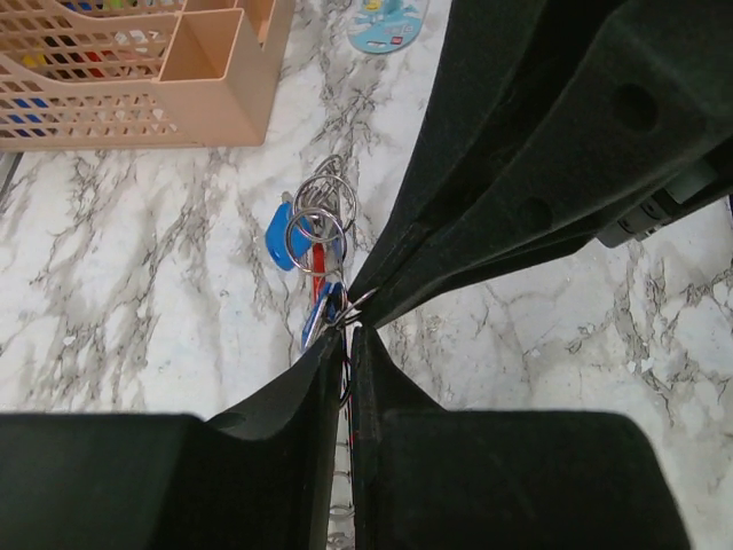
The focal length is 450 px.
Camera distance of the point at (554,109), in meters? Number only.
0.077
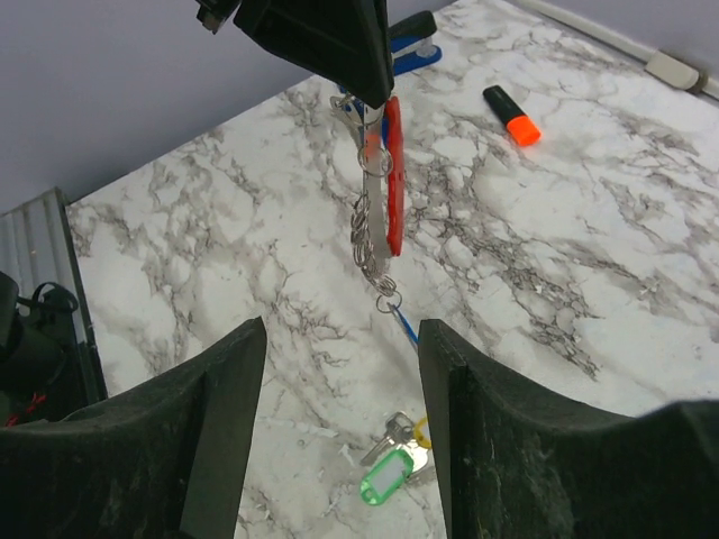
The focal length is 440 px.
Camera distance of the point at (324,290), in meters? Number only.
0.447
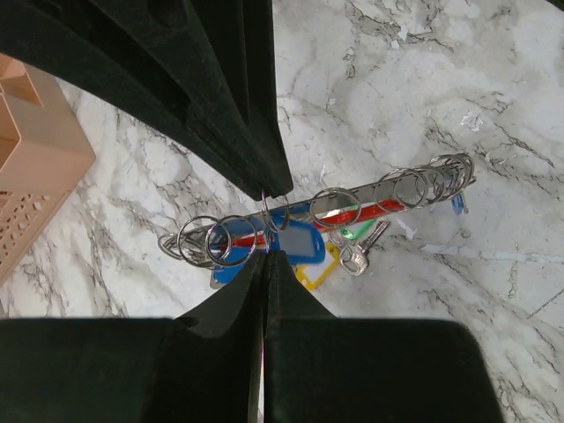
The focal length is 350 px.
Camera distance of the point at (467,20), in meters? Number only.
0.262
